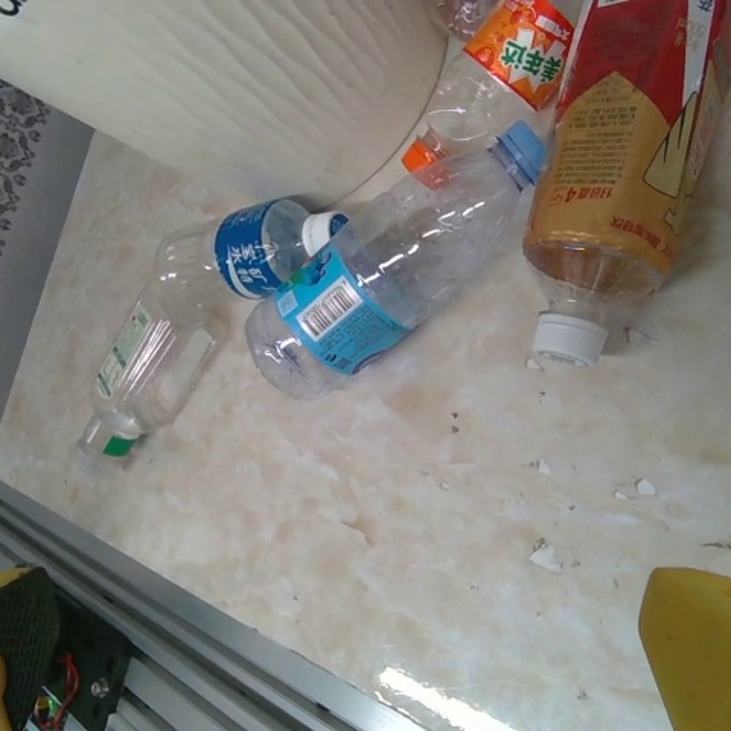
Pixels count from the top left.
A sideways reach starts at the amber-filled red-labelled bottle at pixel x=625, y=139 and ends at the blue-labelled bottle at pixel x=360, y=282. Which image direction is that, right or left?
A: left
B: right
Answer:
A
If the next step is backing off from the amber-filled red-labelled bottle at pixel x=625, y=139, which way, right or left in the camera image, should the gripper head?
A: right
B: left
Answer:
B
